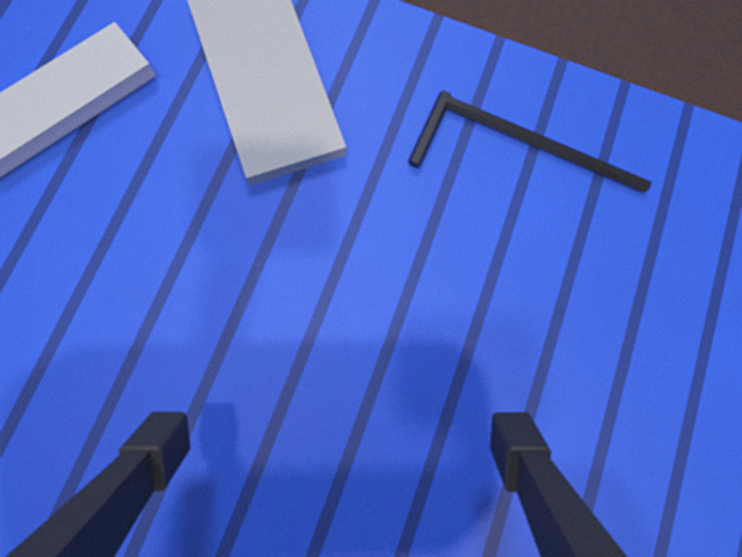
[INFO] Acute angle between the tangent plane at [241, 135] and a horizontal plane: 0°
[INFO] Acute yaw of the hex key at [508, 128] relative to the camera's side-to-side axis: 24°
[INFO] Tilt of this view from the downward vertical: 12°
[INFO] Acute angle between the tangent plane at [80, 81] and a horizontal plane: 0°
